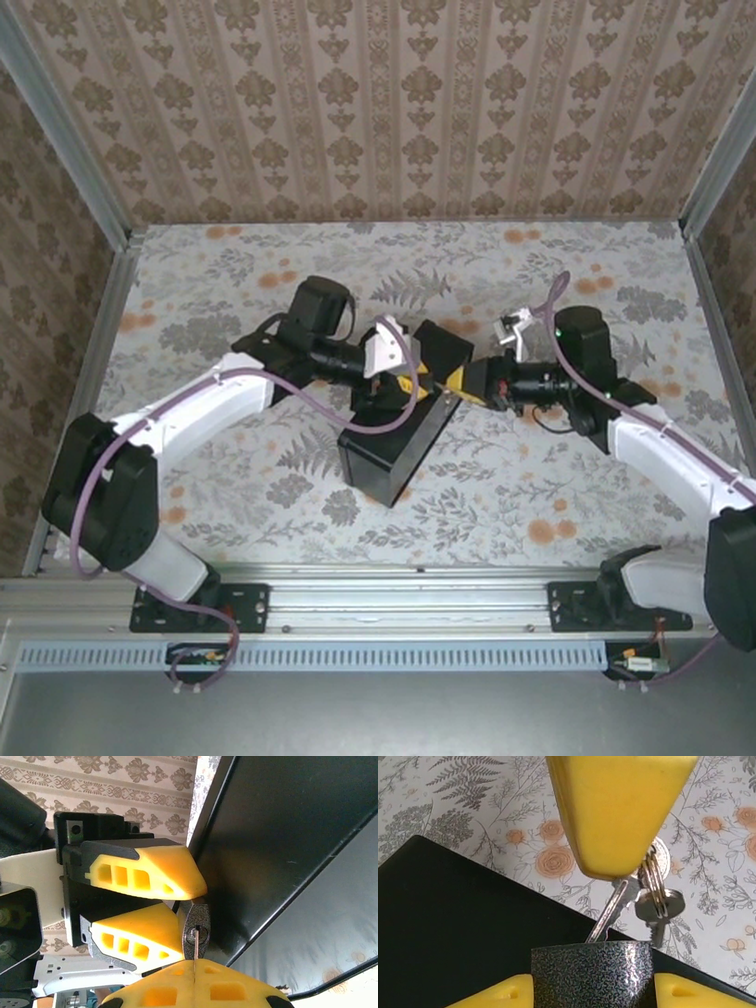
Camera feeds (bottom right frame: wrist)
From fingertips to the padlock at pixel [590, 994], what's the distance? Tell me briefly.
The gap from the gripper tips to the padlock at pixel [590, 994] is around 0.008 meters.
